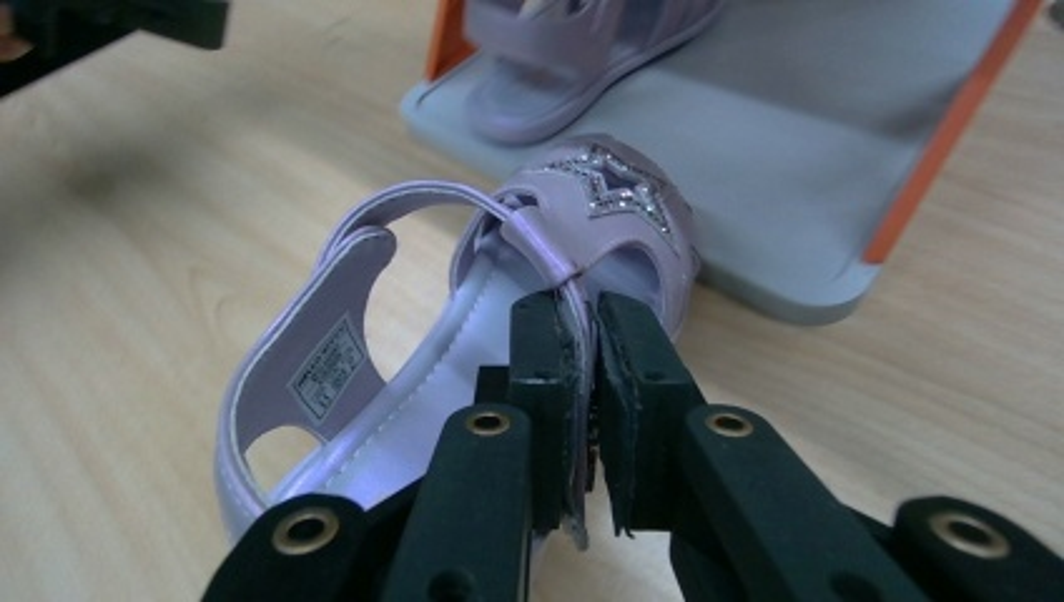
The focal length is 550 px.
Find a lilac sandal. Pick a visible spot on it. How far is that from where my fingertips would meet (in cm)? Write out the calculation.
Where the fingertips would meet: pixel (574, 332), depth ≈ 11.2 cm
Lilac sandal: pixel (578, 232), depth ≈ 12.5 cm
Ahead = object depth − fingertip depth = 12.5 − 11.2 = 1.3 cm
Right of the fingertips ≈ 0.2 cm
Down from the fingertips ≈ -2.2 cm
Straight-line distance = √(ahead² + right² + down²) = √(1.3² + 0.2² + (-2.2)²) = 2.6 cm
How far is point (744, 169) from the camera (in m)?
0.233
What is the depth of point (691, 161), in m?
0.240
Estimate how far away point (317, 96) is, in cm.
33.0
